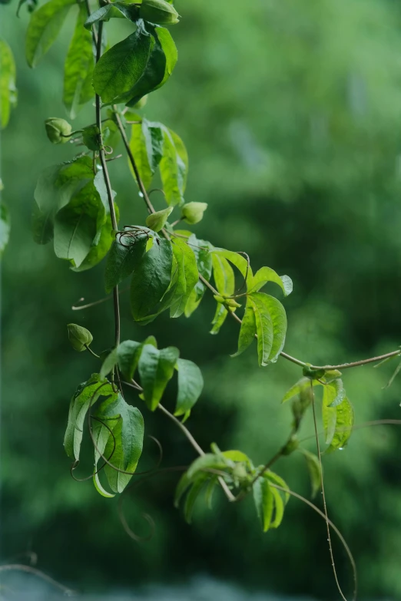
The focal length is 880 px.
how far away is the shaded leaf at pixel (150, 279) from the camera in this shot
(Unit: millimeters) 570
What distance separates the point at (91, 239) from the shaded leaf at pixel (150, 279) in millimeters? 93
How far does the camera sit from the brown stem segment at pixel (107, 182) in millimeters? 623
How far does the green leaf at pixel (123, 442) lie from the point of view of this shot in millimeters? 590
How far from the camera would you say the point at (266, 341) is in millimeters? 593
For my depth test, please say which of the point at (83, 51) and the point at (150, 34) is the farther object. point at (83, 51)
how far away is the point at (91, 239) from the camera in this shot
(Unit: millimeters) 644
